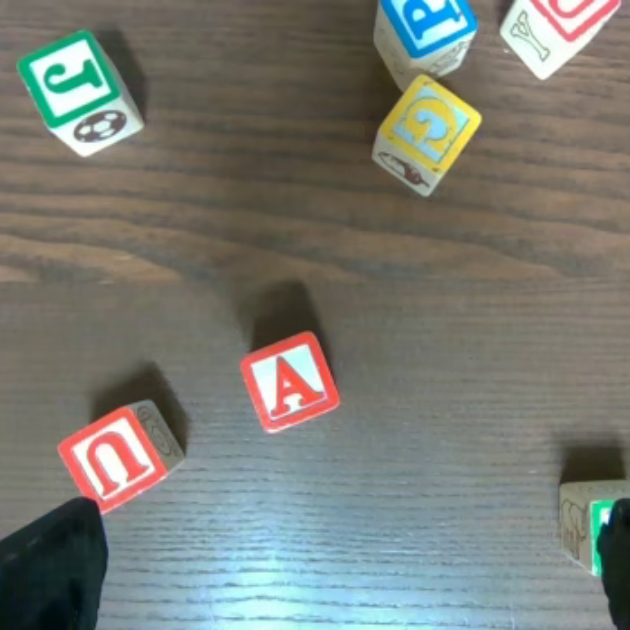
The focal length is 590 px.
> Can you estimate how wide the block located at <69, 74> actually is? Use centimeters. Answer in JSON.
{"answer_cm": 3.1}
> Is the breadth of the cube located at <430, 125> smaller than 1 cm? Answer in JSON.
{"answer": false}
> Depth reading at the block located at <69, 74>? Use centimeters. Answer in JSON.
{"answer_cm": 21.7}
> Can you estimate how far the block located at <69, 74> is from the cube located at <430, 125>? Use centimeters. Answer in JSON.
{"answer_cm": 13.6}
